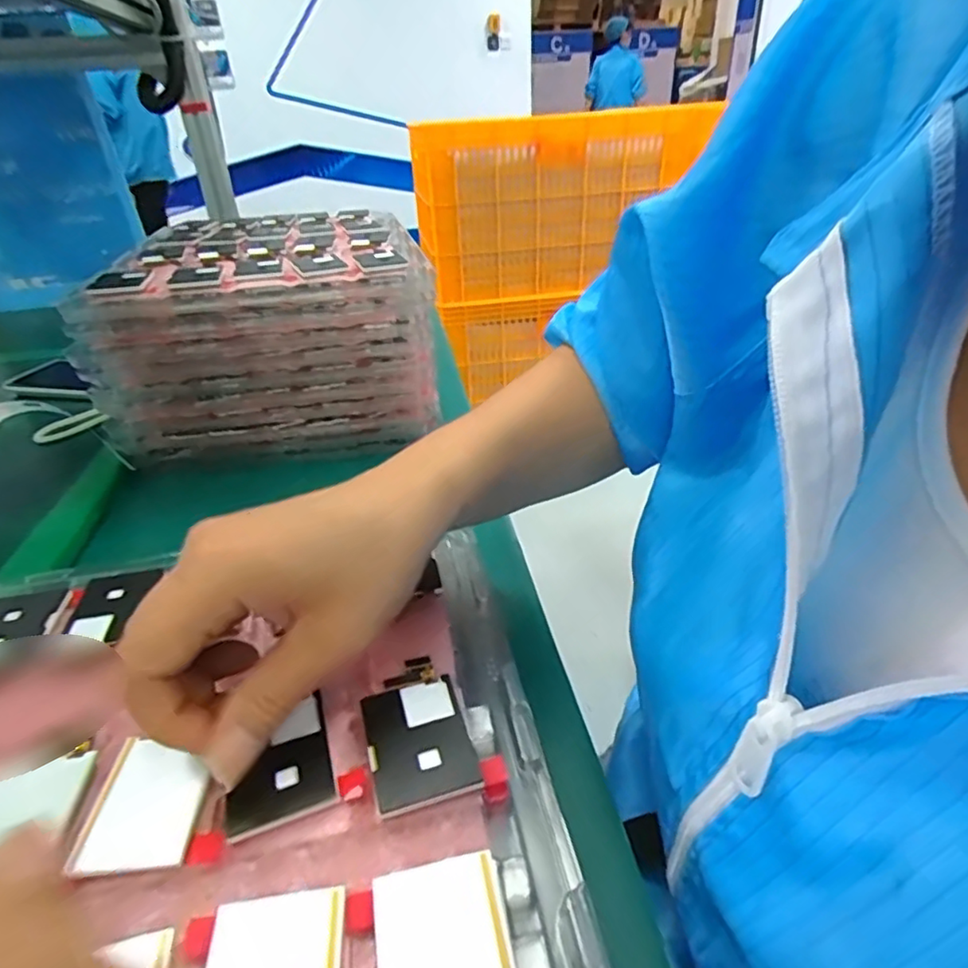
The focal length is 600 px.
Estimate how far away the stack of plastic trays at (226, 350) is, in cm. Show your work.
Opposite edges: (69, 348), (431, 327)
Real span ≈ 35.3 cm
Span in the image = √((431 - 69)² + (348 - 327)²) = 363 px
Distance = focal length × real span / span in the image = 600 × 35.3 / 363 = 58.3 cm
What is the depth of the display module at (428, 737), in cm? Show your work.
Opposite edges: (404, 684), (433, 803)
Real span ≈ 4.4 cm
Span in the image = √((433 - 404)² + (803 - 684)²) = 122 px
Distance = focal length × real span / span in the image = 600 × 4.4 / 122 = 21.6 cm
